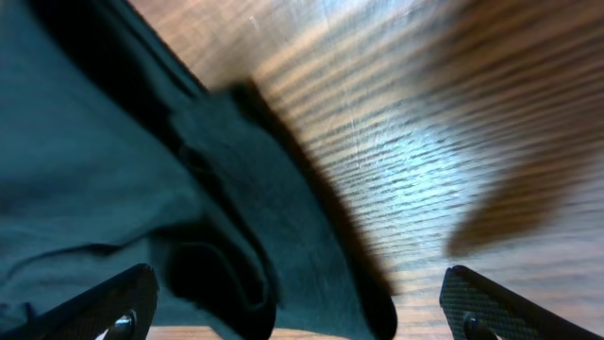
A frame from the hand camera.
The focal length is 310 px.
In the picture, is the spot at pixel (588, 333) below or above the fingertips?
below

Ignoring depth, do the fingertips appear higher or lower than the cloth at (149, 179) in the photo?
lower

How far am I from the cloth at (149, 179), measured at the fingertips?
2.9 inches

